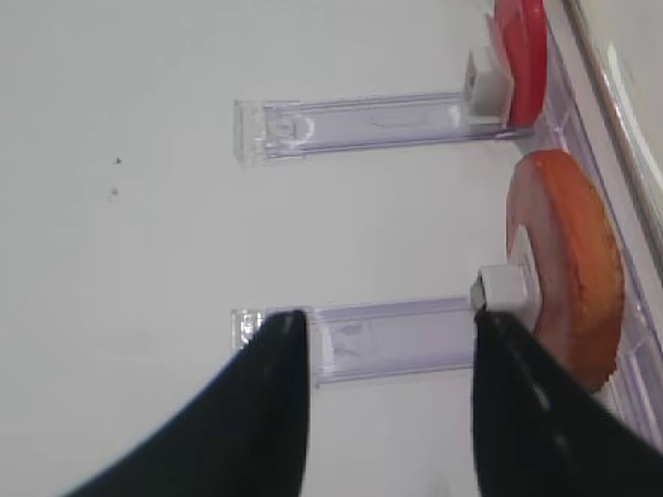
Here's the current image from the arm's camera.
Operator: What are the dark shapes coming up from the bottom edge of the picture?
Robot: They are the two black fingers of the gripper, out of focus.
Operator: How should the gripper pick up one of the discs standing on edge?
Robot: Close the fingers gently on its flat faces, taking care not to squash or tip it.
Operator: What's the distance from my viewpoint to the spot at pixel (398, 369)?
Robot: 0.330 m.
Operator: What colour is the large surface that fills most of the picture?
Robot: White or very light grey
